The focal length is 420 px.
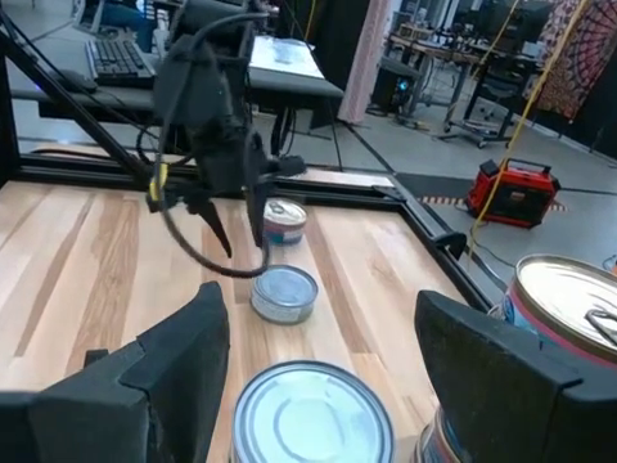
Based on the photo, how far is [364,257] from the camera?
0.692 m

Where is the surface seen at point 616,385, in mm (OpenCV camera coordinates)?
(44, 22, 61)

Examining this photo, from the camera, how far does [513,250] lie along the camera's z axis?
9.184ft

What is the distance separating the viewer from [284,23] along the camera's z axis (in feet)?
4.887

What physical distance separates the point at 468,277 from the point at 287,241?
11.68 inches

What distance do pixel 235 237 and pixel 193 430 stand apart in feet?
1.941

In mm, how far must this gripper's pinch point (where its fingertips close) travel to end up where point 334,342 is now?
419

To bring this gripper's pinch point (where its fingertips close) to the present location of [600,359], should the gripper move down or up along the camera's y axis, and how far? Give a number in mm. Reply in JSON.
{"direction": "down", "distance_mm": 42}

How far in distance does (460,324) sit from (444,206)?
3.197m

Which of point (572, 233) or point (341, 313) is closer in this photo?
point (341, 313)

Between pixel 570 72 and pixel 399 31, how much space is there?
2.407 meters

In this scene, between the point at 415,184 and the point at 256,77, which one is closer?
the point at 256,77

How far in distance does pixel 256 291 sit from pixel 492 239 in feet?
8.786

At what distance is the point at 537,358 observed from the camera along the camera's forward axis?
0.070 m

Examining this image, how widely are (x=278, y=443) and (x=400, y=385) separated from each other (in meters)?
0.306

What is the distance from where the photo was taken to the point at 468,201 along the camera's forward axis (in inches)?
125.60

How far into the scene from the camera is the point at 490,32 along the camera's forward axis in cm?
457.6

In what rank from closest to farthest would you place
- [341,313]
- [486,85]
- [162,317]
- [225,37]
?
[225,37], [162,317], [341,313], [486,85]

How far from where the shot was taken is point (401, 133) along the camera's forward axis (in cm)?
463.2

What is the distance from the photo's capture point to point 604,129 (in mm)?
5343

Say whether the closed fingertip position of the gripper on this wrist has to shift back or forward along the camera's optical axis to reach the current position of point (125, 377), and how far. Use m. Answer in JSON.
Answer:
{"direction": "back", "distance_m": 0.050}

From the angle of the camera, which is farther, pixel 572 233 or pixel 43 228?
pixel 572 233

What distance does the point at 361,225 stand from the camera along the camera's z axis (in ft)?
2.591

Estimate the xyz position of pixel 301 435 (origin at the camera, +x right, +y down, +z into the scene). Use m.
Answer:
(-0.004, 0.102, 0.208)

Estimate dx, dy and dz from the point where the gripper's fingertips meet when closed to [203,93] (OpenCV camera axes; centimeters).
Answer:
(-10.0, -14.4, 26.3)

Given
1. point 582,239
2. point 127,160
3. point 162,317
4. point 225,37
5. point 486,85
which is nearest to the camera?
point 225,37

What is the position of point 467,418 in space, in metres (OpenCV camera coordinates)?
(0.033, 0.039, 0.088)
